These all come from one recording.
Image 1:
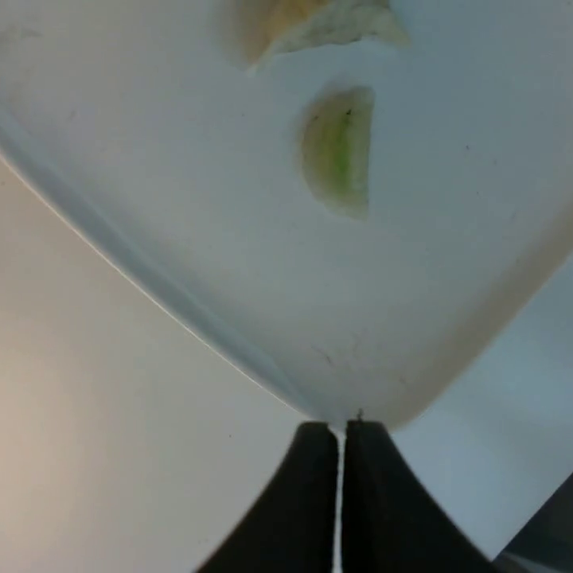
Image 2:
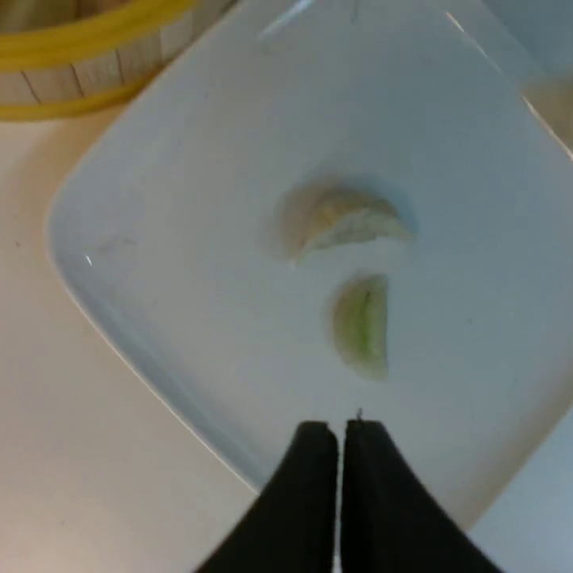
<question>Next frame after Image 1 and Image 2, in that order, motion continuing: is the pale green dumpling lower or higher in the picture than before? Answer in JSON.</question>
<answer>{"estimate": "lower"}</answer>
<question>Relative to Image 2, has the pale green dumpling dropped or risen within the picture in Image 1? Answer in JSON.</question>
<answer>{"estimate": "risen"}</answer>
